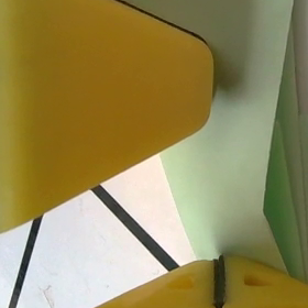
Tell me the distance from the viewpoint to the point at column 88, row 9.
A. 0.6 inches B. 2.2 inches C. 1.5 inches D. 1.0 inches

B.

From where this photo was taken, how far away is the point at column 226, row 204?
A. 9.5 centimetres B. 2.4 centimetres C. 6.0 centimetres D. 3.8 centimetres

A.

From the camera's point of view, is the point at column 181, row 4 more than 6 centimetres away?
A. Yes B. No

A.

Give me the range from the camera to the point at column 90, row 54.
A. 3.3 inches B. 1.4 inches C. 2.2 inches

C.

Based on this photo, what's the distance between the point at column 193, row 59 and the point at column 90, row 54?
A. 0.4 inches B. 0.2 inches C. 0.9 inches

C.

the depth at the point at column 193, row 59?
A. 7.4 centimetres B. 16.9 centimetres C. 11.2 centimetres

A.

